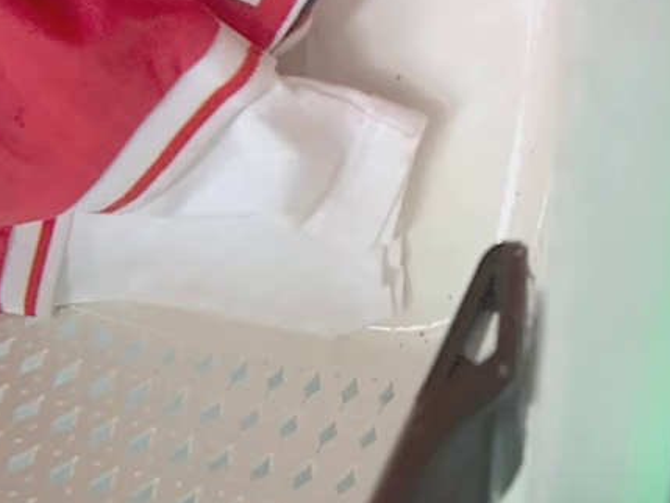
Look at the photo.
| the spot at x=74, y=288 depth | 29.2cm |
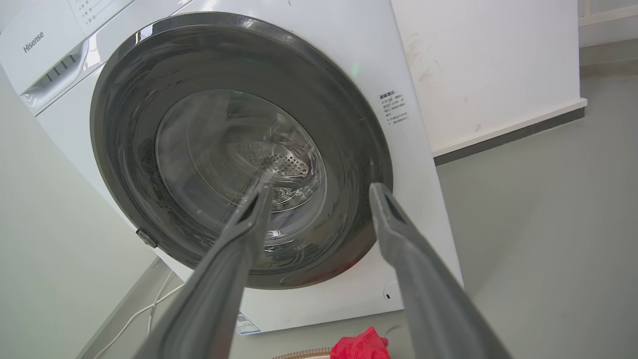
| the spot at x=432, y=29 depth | 79.3cm |
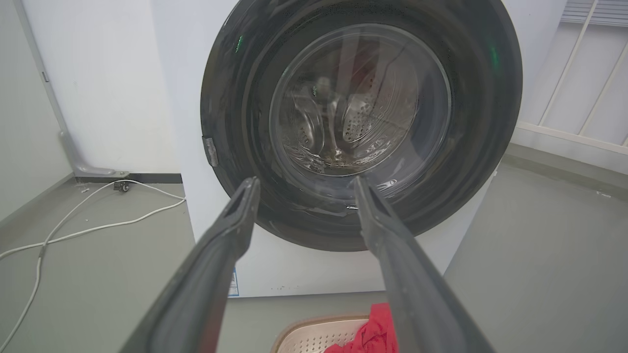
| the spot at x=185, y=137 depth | 38.6cm |
